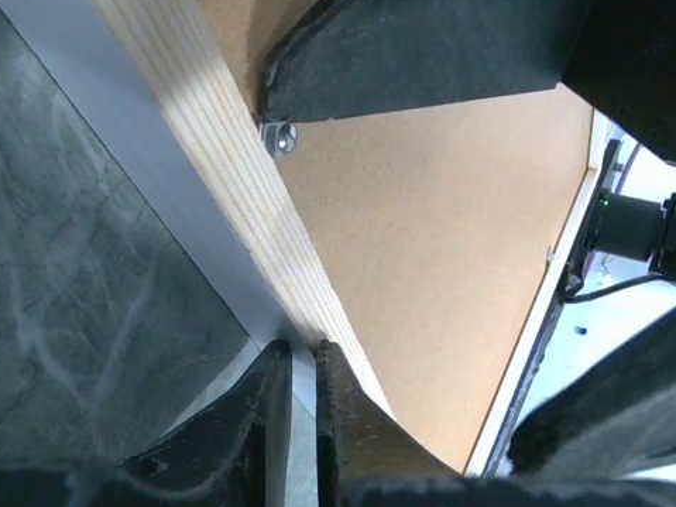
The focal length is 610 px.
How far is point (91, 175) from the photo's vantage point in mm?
101

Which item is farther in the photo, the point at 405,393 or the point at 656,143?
the point at 405,393

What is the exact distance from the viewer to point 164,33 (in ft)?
0.267

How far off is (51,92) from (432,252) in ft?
0.540

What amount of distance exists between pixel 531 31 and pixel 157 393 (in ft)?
0.369

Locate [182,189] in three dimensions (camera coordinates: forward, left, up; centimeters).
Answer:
(10.1, 2.6, 1.0)

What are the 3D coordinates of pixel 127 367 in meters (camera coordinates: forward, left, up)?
(0.119, 0.042, -0.023)

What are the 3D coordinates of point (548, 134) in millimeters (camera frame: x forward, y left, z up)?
(348, -118, 67)

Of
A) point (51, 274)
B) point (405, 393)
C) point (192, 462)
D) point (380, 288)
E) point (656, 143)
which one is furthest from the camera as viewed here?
point (405, 393)

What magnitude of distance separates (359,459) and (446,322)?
20.3cm

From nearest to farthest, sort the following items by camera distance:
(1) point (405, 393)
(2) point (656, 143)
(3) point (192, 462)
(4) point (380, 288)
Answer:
1. (3) point (192, 462)
2. (2) point (656, 143)
3. (4) point (380, 288)
4. (1) point (405, 393)

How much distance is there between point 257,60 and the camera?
0.116m

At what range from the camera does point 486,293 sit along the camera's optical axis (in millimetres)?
321

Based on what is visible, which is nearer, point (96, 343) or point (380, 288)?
point (96, 343)

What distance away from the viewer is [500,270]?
0.332 m

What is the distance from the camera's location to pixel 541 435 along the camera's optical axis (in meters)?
0.061

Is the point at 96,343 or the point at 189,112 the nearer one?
the point at 189,112

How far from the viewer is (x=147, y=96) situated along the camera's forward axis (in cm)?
8.3

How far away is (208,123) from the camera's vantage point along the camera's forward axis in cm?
9.3

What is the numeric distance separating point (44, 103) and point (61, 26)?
0.016 meters

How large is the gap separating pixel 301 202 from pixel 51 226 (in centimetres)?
6.3

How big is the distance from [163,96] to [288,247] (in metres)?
0.045

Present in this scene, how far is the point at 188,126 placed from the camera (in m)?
0.089
